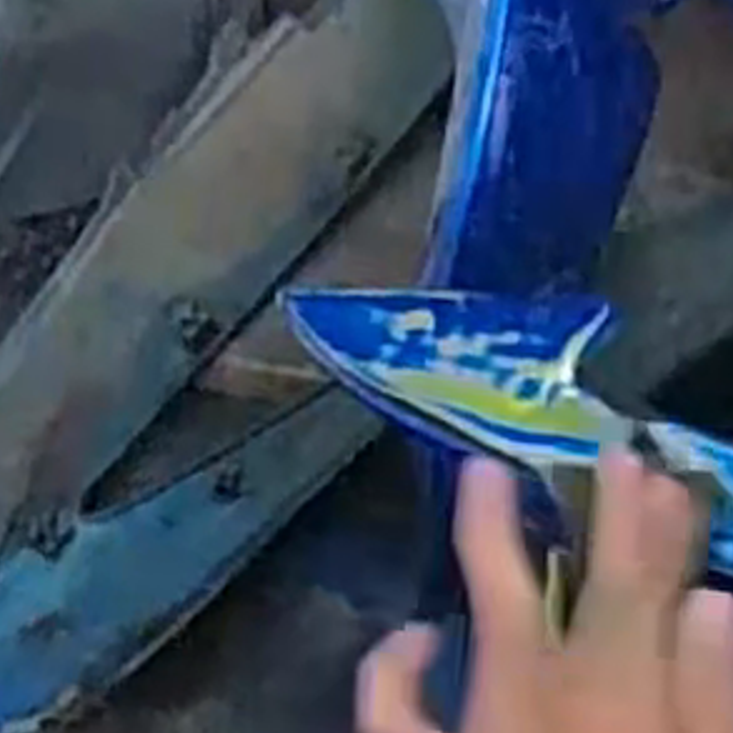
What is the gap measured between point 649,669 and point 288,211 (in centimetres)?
53.6

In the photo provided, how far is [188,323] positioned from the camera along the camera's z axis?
91.4cm

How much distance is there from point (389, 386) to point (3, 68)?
21.16 inches

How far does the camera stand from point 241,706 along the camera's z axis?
0.81 meters

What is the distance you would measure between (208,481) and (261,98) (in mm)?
210

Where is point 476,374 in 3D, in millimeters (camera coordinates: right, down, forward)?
(36, 2, 574)

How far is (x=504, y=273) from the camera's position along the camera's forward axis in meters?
0.79

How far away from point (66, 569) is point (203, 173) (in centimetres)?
22.1

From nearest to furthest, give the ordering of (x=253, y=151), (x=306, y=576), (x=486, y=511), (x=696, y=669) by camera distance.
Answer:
1. (x=696, y=669)
2. (x=486, y=511)
3. (x=306, y=576)
4. (x=253, y=151)

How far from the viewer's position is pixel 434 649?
1.649 feet

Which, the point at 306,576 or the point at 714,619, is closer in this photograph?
the point at 714,619

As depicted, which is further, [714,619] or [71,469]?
[71,469]

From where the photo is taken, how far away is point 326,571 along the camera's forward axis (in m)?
0.85

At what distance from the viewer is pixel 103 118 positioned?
1.01 m

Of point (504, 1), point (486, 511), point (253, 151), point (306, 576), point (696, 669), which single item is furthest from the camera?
point (253, 151)

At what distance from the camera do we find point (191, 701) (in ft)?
2.64

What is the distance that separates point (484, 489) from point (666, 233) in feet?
1.66

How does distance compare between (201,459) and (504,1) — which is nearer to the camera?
(504,1)

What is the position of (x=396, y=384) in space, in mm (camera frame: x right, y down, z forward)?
(10, 6, 583)

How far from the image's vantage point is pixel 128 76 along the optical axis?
1017 millimetres

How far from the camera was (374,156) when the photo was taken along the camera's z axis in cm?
97.2

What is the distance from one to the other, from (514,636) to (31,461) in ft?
1.47

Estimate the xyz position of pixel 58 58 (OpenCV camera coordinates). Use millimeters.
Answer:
(-182, -182, 1033)
